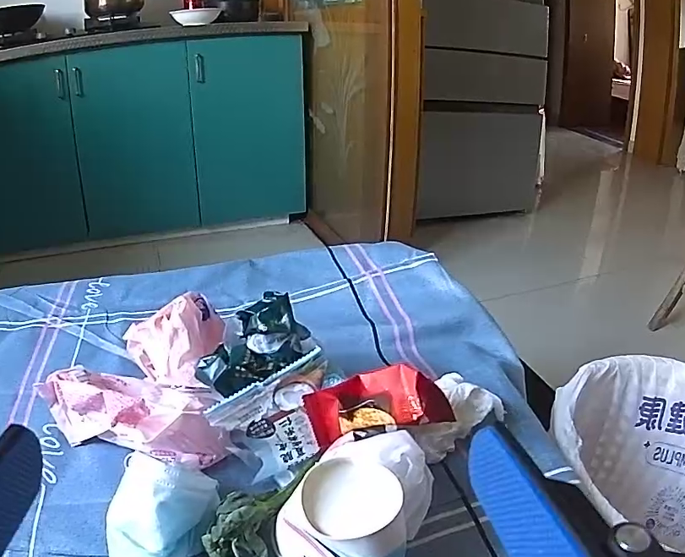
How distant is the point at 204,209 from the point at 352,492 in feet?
5.797

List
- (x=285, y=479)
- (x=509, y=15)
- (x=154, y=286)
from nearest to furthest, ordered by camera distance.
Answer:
(x=285, y=479), (x=154, y=286), (x=509, y=15)

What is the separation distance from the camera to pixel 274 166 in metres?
1.926

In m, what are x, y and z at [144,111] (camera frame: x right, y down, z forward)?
(-0.666, -0.582, 1.638)

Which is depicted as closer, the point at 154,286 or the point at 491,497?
the point at 491,497

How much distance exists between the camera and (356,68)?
1.482m

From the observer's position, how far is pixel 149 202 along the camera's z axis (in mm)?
1790

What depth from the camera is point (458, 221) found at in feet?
7.197

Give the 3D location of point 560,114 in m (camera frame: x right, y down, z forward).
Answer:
(2.167, -1.560, 4.579)

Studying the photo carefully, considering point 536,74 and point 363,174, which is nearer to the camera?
point 363,174

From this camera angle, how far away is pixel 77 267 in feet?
5.405

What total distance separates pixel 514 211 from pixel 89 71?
187.8 centimetres

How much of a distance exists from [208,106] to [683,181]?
3.439 metres

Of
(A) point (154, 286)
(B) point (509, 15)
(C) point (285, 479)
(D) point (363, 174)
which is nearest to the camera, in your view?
(C) point (285, 479)

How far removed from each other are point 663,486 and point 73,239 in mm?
1879

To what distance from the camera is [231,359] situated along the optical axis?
33.9cm

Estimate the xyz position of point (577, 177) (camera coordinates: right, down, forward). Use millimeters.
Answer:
(1510, -629, 3026)

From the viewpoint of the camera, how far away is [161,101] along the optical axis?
1.647 metres

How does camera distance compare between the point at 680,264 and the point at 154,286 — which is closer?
the point at 154,286

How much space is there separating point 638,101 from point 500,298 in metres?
3.314

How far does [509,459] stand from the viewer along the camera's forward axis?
0.329ft

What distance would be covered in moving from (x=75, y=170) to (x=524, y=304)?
5.181 feet

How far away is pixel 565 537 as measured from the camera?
7.5cm
